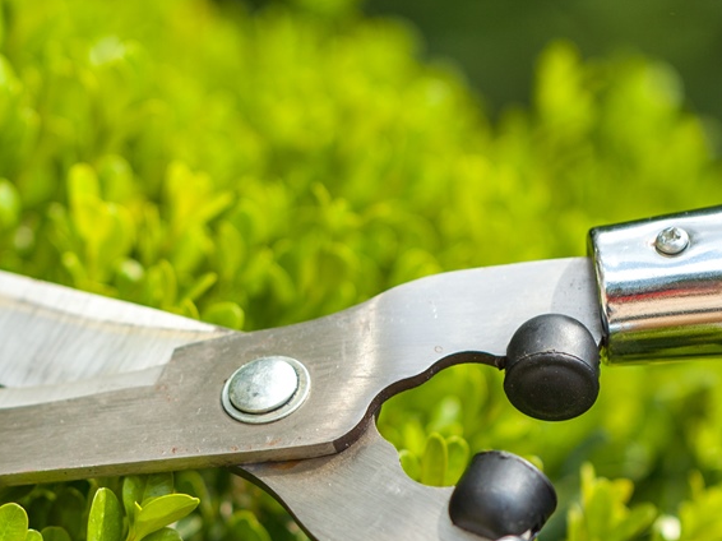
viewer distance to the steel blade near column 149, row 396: 63.5 cm
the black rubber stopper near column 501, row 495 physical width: 2.5 cm
